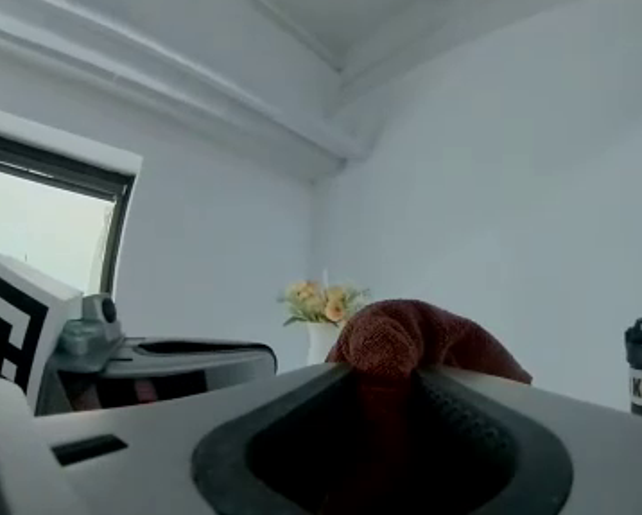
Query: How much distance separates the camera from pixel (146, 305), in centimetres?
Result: 119.7 cm
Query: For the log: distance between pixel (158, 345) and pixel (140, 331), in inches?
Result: 48.2 in
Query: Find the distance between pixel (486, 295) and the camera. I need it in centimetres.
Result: 92.2 cm
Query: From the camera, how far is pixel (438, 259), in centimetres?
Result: 111.6 cm
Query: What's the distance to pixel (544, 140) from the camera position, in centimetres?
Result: 77.1 cm
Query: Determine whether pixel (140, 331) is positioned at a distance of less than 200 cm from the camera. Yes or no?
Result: Yes
